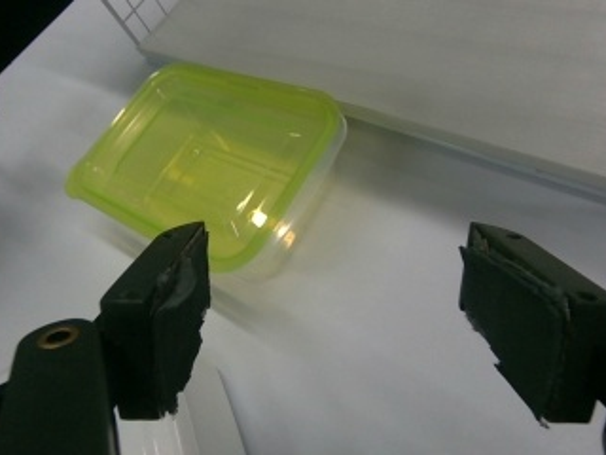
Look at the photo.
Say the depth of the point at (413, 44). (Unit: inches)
10.2 inches
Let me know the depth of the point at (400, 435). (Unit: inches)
6.9 inches
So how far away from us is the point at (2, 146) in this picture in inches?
15.1 inches
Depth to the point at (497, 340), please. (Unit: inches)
3.4 inches
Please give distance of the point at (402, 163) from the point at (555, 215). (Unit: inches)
3.2 inches
